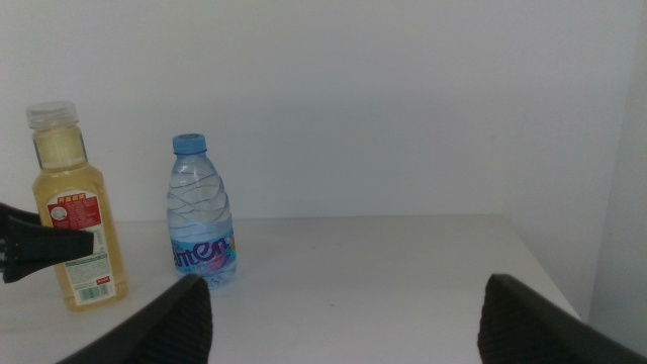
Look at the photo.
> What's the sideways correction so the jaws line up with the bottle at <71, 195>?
Left: 0.233m.
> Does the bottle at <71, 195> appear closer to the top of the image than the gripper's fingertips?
Yes.
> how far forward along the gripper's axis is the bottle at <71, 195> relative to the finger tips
Approx. 0.279m.
